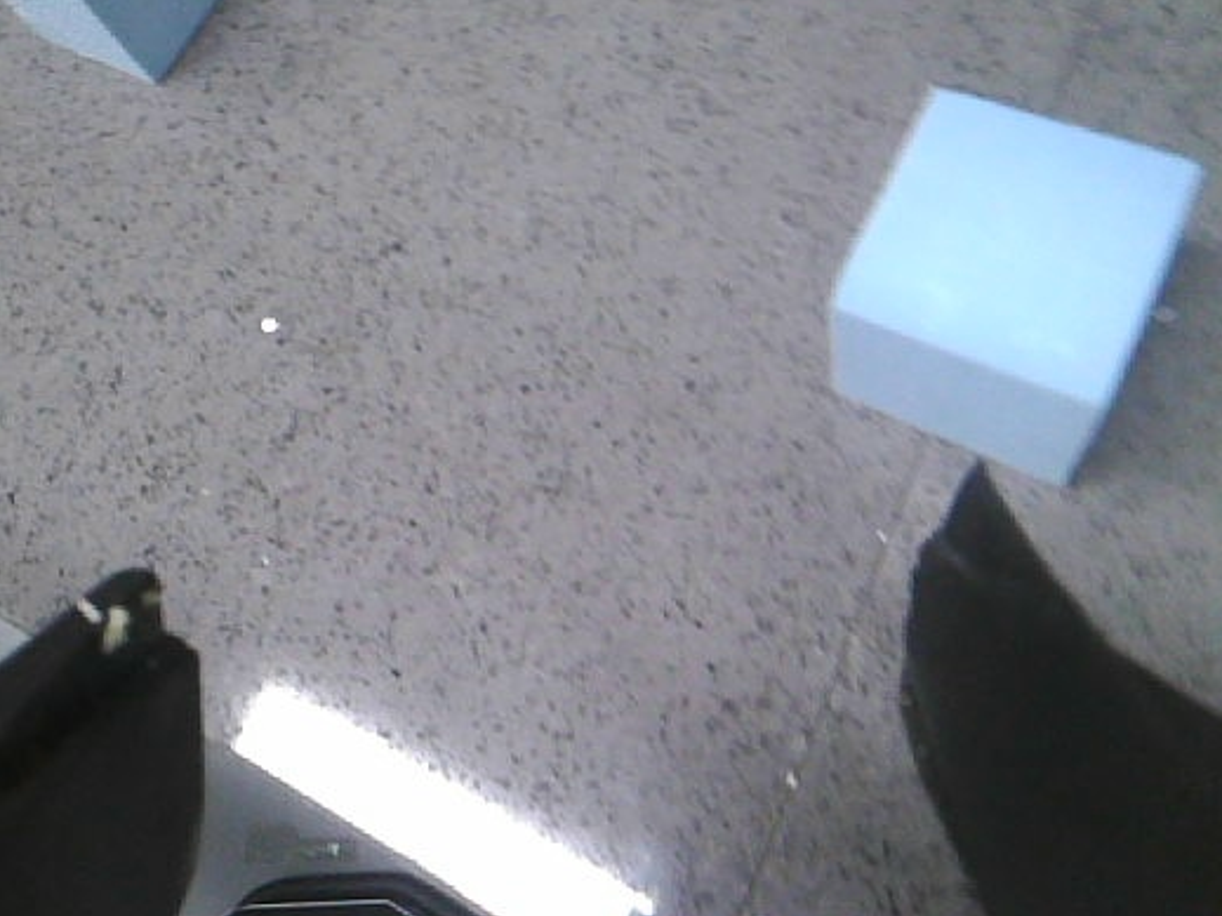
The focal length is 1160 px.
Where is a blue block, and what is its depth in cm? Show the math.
Pixel: (1004, 271)
Edge pixels: (937, 433), (1066, 125)
Size in the image = sqrt((1066 - 937)**2 + (433 - 125)**2) = 334 px
Actual size ~ 8.0 cm
Depth = focal length * actual size / size in the image = 1160 * 8.0 / 334 = 27.8 cm
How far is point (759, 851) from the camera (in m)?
0.272
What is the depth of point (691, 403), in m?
0.319
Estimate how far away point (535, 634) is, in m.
0.305
